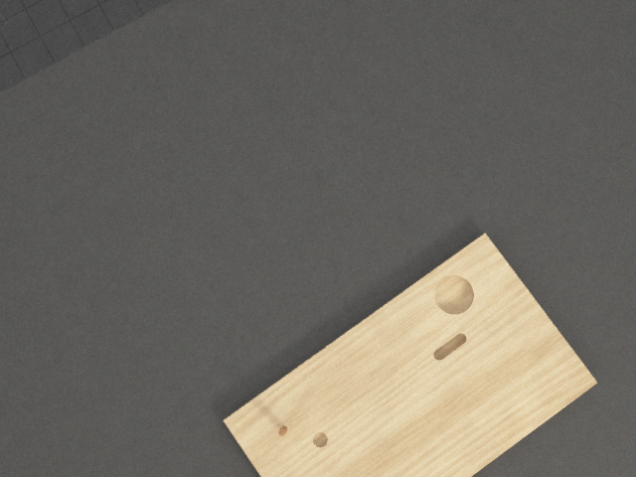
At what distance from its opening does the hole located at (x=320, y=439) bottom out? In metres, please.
0.004
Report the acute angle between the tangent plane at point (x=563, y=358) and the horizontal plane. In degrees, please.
0
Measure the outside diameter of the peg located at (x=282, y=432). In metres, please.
0.004
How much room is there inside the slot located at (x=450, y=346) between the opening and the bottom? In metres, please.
0.007
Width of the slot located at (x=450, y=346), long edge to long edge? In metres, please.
0.007
